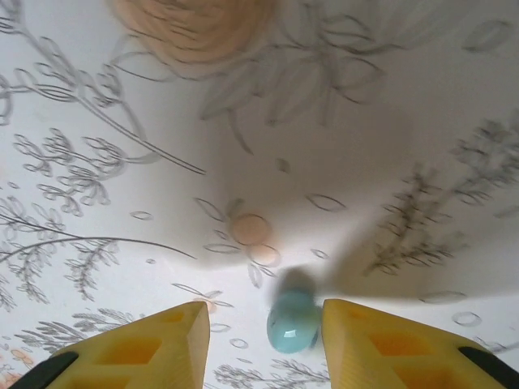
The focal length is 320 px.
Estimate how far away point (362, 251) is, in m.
0.09
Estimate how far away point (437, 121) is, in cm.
6.7
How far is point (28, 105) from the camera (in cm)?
8.8
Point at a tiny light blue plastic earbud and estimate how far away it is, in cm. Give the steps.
Position in the image: (294, 318)
Opposite edges: (293, 290), (293, 352)
Size in the image = 352 - 290 = 62 px
Real size ≈ 1.9 cm
Distance = focal length * real size / size in the image = 320 * 1.9 / 62 = 9.8 cm
